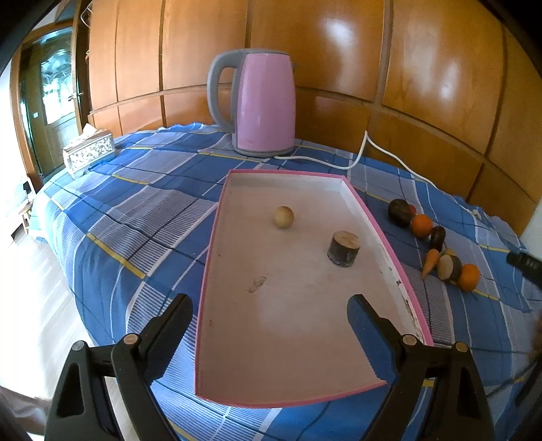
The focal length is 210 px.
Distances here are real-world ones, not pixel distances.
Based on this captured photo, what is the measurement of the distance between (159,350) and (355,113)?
61.4 cm

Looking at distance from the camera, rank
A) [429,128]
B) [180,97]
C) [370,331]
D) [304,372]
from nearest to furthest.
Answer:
[370,331], [304,372], [429,128], [180,97]

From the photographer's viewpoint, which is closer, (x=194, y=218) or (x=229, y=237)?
(x=229, y=237)

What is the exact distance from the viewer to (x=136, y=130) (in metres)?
0.769

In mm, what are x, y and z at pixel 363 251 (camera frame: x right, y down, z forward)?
(116, 18, 238)

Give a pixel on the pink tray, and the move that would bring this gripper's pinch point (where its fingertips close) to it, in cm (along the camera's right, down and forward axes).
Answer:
(338, 288), offset (7.1, 1.8, 6.8)

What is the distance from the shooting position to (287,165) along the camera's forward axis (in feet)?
1.337

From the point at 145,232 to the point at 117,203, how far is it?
0.439 feet

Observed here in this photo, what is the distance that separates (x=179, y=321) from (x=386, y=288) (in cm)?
20.6

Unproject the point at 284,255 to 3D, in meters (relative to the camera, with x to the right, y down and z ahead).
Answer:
(0.016, 0.021, 0.227)

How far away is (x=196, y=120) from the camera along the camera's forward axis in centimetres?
66.0

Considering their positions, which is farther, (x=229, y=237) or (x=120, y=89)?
(x=120, y=89)

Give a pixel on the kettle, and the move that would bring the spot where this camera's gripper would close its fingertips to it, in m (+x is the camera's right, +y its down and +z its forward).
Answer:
(264, 105), offset (-0.009, -0.299, 0.232)

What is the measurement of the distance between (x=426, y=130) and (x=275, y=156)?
432 millimetres

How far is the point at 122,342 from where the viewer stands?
0.059 meters

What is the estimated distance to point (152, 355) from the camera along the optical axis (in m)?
0.061

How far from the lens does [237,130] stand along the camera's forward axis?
41.1cm

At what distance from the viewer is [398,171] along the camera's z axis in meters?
0.451

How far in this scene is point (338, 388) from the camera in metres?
0.125
